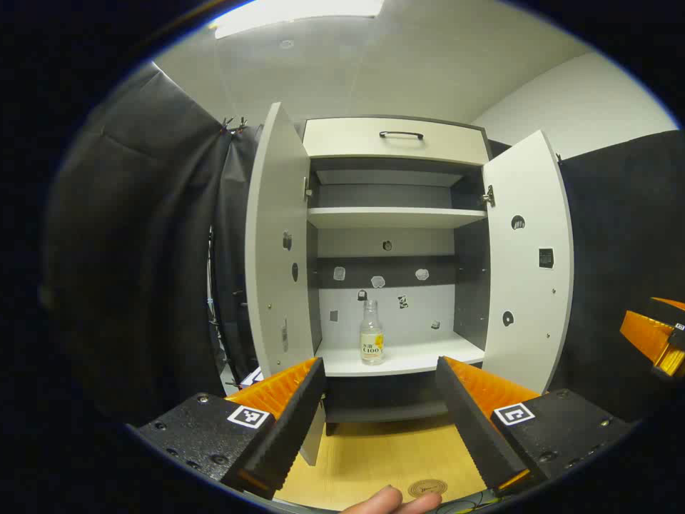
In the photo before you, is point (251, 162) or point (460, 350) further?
point (251, 162)

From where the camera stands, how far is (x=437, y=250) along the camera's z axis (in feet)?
2.414

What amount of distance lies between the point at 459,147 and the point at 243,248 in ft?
2.821

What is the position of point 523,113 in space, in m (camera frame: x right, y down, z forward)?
(1.634, -1.613, 1.226)

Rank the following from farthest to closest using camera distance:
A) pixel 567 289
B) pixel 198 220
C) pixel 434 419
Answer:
pixel 198 220 → pixel 434 419 → pixel 567 289

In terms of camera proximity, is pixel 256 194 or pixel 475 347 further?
pixel 475 347

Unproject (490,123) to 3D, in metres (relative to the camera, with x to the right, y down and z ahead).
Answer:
(1.435, -1.601, 1.584)

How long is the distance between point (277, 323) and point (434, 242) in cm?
61.4

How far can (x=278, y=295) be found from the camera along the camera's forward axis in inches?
13.34

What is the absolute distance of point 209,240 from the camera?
2.652 ft

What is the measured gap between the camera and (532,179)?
30.6cm

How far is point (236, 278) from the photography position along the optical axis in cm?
85.5

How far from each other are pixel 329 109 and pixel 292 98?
388 millimetres

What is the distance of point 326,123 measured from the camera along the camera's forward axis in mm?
526

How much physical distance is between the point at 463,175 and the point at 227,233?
35.73 inches

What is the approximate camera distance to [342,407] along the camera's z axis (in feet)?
1.778

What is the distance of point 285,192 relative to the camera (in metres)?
0.373

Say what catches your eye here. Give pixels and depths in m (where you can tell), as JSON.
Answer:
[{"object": "wooden table", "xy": [379, 450]}, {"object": "bottle", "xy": [370, 334], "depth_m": 0.519}, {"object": "round coaster", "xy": [428, 488]}, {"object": "dark handle", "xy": [401, 133], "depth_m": 0.499}]
